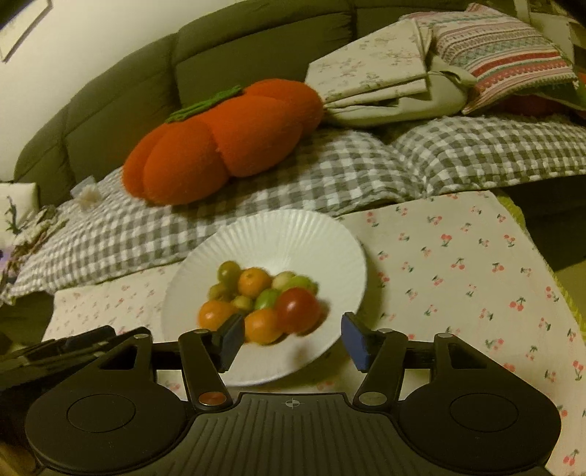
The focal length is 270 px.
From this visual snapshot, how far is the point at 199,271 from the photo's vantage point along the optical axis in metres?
0.309

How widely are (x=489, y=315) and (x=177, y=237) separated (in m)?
0.396

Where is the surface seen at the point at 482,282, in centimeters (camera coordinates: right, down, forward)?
(18.3, 2.8, 21.9)

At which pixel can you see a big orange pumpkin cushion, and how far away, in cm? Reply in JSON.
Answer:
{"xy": [227, 139], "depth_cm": 32.2}

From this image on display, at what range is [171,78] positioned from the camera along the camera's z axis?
0.707m

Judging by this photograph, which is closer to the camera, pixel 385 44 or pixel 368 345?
pixel 368 345

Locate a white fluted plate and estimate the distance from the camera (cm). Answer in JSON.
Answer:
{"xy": [293, 234], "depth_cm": 31.1}

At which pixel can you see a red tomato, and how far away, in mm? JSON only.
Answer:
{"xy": [297, 309], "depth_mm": 211}

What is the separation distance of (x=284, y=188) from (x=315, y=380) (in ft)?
0.815

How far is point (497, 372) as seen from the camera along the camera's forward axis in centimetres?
5.7

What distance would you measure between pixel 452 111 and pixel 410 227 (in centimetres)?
27.7

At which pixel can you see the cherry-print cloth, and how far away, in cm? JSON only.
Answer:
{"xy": [468, 264], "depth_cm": 23.8}

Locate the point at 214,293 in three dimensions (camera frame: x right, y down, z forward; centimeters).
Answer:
(-8.0, 4.0, 26.8)

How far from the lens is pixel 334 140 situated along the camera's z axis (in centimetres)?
42.7

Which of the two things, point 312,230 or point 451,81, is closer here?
point 312,230

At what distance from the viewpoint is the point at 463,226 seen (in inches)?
10.54

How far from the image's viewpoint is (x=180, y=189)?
1.103ft

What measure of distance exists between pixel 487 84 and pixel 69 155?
1.370m

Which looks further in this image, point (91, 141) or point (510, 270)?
point (91, 141)

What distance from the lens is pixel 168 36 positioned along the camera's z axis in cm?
68.4

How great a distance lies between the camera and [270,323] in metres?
0.221
